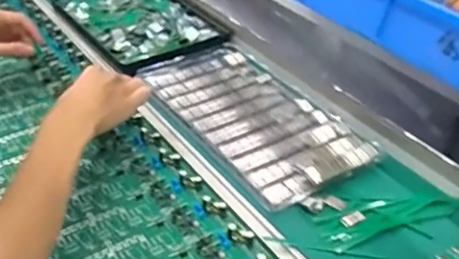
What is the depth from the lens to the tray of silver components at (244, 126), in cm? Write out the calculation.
Edges: (139, 73), (377, 153)
True size across the line of sight ≈ 32.3 cm
Size in pixels = sqrt((377 - 139)^2 + (153 - 73)^2) = 251 px
Focal length ≈ 530 px
Depth = focal length * true size / size in pixels = 530 * 32.3 / 251 = 68.2 cm
